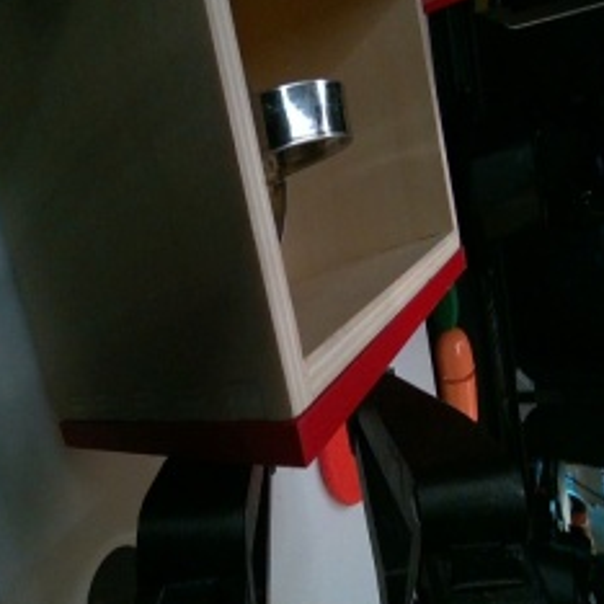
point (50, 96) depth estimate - 90 millimetres.
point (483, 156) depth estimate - 465 millimetres.
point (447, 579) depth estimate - 69 millimetres.
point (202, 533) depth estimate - 71 millimetres.
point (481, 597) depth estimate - 66 millimetres.
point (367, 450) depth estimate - 120 millimetres.
